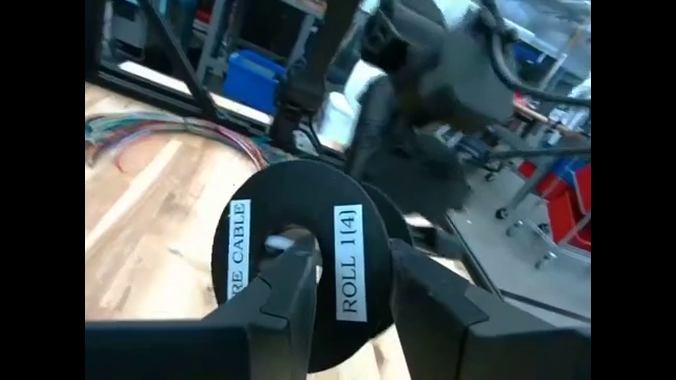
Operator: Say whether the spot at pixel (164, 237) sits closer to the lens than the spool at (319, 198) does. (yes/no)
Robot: No
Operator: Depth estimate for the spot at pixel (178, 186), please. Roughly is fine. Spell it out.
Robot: Forty-five centimetres
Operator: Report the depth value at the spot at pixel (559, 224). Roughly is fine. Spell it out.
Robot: Two hundred eighty-eight centimetres
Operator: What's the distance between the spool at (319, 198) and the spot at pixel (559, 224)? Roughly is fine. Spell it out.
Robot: Three hundred thirty-three centimetres
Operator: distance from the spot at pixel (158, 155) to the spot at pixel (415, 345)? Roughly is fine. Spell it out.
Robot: Fifty centimetres
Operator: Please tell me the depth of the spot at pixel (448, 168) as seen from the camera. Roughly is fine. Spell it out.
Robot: Twenty-three centimetres
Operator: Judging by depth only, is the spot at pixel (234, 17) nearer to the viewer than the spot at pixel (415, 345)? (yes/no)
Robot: No
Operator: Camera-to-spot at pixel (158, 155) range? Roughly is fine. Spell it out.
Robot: Forty-nine centimetres
